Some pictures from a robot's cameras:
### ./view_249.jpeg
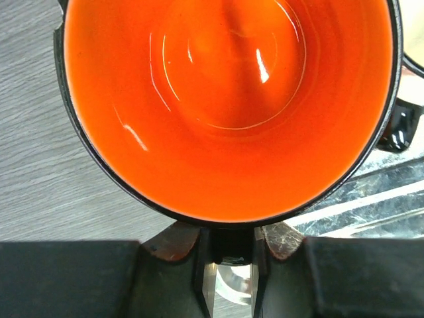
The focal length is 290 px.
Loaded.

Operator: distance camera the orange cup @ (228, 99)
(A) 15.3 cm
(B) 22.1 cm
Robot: (A) 15.3 cm
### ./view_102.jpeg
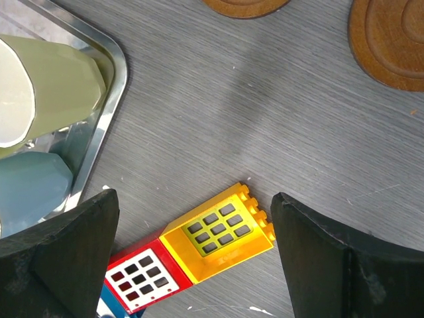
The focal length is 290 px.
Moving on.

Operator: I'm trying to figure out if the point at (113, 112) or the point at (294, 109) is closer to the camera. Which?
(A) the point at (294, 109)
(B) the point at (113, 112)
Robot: (A) the point at (294, 109)
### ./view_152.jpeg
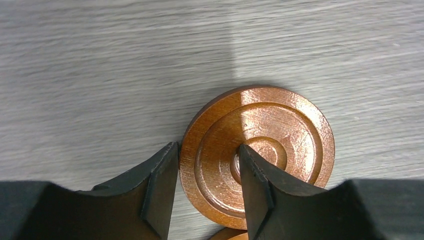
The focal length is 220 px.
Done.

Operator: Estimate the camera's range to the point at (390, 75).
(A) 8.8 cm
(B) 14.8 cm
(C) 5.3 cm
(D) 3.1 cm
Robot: (B) 14.8 cm
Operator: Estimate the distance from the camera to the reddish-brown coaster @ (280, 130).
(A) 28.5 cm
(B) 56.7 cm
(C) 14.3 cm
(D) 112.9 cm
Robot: (C) 14.3 cm
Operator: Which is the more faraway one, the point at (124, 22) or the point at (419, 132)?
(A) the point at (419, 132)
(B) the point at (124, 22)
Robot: (A) the point at (419, 132)
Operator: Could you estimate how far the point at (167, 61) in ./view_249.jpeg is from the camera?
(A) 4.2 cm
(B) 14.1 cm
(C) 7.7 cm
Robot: (B) 14.1 cm
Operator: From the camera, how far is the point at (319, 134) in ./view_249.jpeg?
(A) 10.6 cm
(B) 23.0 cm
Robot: (A) 10.6 cm
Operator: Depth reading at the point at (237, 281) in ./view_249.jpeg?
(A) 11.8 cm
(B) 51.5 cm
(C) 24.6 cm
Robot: (C) 24.6 cm
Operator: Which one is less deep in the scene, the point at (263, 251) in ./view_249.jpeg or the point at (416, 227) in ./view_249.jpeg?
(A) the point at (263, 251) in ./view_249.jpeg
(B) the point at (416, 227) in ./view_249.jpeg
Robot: (A) the point at (263, 251) in ./view_249.jpeg
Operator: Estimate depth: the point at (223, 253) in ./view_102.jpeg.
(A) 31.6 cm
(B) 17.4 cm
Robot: (A) 31.6 cm
